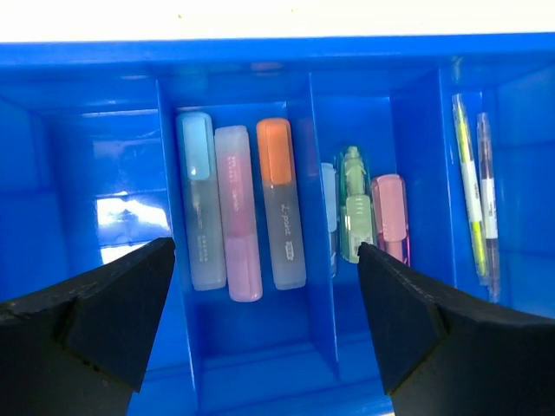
### In the direction the gripper is pointing, how far off is the pink marker located at column 231, row 139?
A. 0.05 m
B. 0.09 m
B

### How much more must the gripper move forward for its fingers to be level with the blue tray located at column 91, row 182?
A. 0.12 m
B. 0.07 m
B

### Is the pink marker located at column 231, row 139 right of the gripper or left of it?
A. right
B. left
B

### Would lining up on the blue tray mean heading right?
A. No
B. Yes
A

